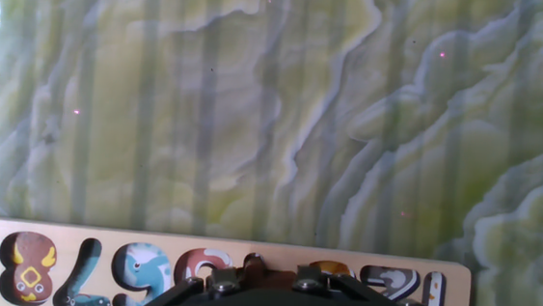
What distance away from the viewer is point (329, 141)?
285 mm

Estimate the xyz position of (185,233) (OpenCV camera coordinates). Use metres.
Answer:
(-0.057, 0.053, 0.289)

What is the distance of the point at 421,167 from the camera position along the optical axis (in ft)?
0.934

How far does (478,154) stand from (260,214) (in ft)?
0.483

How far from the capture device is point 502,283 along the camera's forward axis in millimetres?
285

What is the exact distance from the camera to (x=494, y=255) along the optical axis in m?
0.285

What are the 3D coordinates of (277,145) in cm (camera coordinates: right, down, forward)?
(0.4, -0.5, 28.6)

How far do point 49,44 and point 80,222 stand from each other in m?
0.119

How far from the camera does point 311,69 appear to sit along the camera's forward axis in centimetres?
28.5

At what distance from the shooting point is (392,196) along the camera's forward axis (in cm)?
28.5

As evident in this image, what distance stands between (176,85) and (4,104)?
11.5 centimetres

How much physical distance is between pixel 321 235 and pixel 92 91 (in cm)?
17.9

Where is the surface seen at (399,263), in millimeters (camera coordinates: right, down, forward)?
(82, 70, 278)

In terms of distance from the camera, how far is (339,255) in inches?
11.05

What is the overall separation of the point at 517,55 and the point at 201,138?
21.2cm

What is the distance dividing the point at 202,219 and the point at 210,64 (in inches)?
4.04

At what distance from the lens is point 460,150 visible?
0.284 m

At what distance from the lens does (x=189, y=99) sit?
288mm
